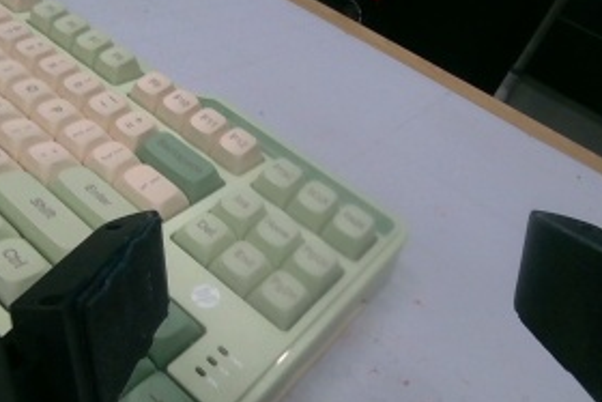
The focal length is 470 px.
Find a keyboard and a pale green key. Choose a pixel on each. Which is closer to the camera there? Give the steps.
Keyboard: at (24, 136), depth ≈ 18.8 cm
Pale green key: at (48, 222), depth ≈ 16.2 cm
Depths: 16.2 < 18.8
Closer: pale green key
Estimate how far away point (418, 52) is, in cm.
186.1
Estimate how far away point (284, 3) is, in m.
0.477
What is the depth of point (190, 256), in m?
0.174
